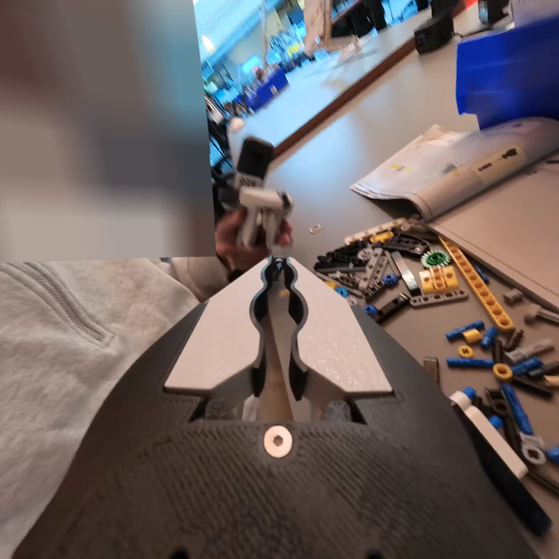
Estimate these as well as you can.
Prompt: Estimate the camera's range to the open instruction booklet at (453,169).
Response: Roughly 22.6 cm.

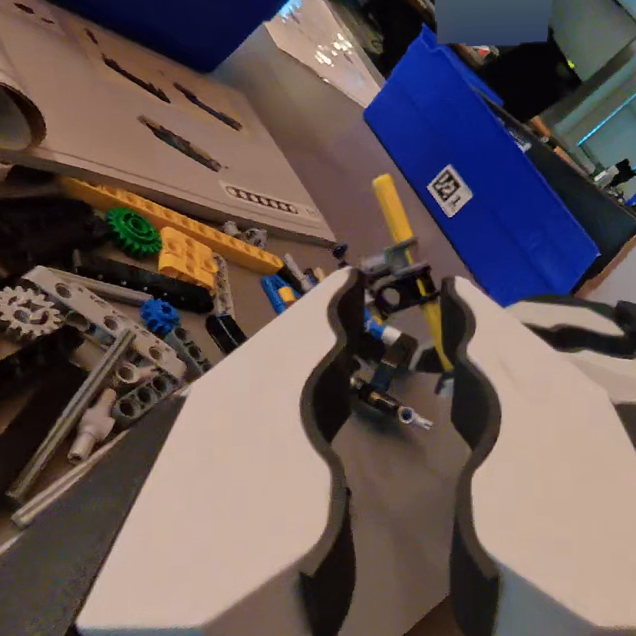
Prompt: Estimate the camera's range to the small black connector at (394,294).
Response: Roughly 15.2 cm.

